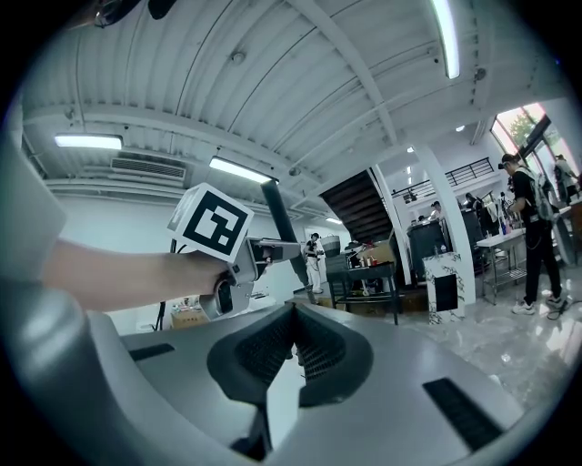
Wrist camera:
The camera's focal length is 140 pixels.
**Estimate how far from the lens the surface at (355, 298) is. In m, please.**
2.785

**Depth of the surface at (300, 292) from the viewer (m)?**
4.733

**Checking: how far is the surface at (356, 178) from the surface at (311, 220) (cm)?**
298.5

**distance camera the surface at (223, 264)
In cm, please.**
17.6

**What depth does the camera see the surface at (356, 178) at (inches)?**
161.0

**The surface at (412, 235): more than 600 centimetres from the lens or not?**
no

